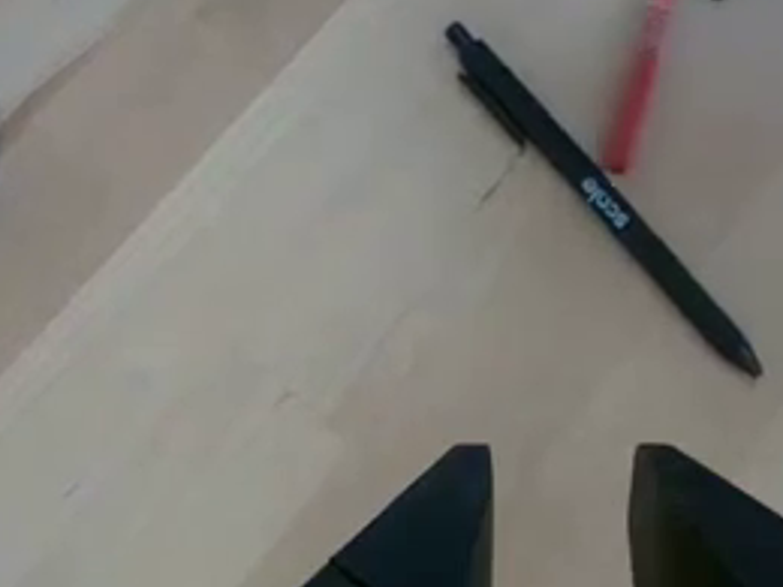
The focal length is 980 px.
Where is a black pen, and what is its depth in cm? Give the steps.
Pixel: (516, 109)
Edges: (446, 32), (758, 375)
Size in pixels = sqrt((758 - 446)^2 + (375 - 32)^2) = 464 px
True size ≈ 14.7 cm
Distance = focal length * true size / size in pixels = 980 * 14.7 / 464 = 31.0 cm
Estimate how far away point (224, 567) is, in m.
0.291
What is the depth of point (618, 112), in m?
0.316
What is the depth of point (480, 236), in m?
0.308
